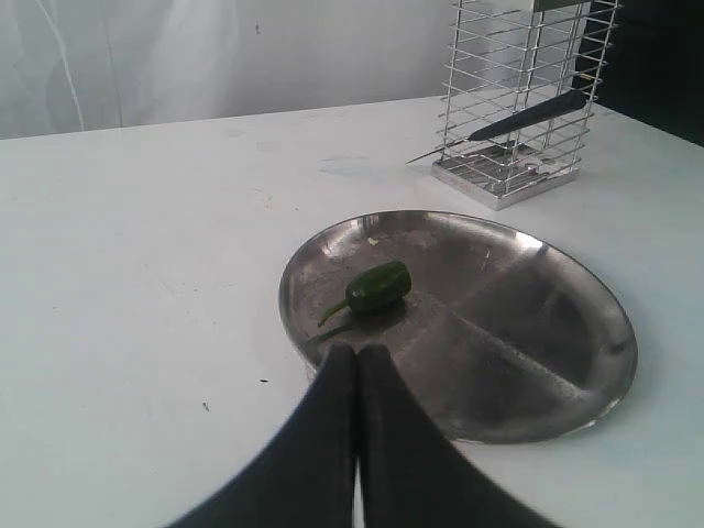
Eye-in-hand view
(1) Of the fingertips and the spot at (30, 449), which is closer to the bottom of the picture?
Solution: the spot at (30, 449)
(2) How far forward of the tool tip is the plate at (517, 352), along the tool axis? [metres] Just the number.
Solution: 0.220
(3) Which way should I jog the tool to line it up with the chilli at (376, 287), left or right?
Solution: right
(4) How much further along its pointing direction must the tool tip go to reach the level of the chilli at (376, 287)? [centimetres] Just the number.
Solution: 25.4
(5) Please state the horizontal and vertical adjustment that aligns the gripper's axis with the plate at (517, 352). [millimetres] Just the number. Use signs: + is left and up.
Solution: (-112, -130)
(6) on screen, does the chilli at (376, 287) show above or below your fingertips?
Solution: above
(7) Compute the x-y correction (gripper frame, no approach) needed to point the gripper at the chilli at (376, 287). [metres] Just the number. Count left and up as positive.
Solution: (-0.017, -0.098)
